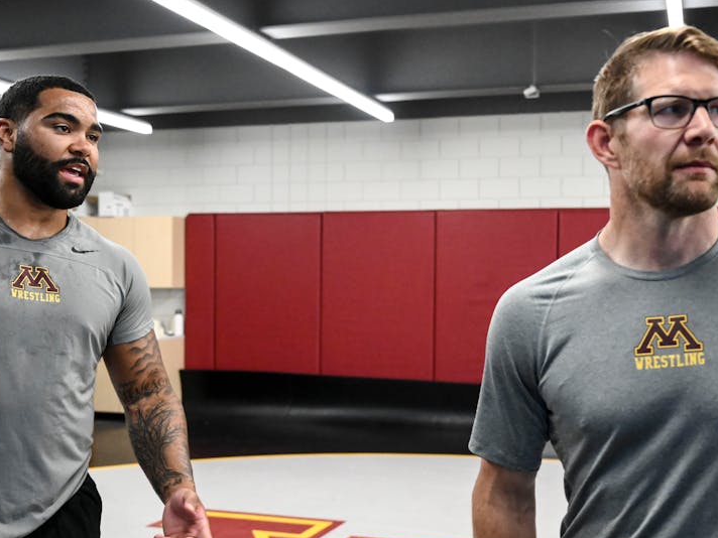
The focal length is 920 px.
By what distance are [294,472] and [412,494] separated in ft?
3.65

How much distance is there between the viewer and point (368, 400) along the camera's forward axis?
9753 millimetres

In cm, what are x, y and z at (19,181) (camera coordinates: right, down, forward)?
(-73, -19, 203)

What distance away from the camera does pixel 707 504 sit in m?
1.29

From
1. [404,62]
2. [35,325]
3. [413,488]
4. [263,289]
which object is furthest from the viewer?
[263,289]

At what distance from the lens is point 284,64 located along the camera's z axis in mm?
7001

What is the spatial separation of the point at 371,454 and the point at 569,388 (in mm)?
6283

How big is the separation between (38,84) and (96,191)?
956 centimetres

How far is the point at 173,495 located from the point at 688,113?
1.33m

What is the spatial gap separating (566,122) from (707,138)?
837 centimetres

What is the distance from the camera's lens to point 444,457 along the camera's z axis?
24.5 feet

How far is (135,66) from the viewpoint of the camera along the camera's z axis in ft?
30.3

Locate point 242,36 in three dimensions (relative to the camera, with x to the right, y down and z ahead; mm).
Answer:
(-777, -1550, 6284)

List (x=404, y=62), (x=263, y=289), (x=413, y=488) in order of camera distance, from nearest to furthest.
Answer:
(x=413, y=488) < (x=404, y=62) < (x=263, y=289)

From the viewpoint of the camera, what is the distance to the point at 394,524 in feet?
17.1

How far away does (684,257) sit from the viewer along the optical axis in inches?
56.1

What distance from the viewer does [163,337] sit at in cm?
1021

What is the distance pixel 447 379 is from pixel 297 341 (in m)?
1.71

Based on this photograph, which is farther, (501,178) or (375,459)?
(501,178)

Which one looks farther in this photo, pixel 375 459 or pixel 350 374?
pixel 350 374

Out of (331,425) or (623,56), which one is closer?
(623,56)

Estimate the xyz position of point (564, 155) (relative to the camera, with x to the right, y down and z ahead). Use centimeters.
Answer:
(211, -116, 948)

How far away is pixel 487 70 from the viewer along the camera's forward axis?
27.6 ft
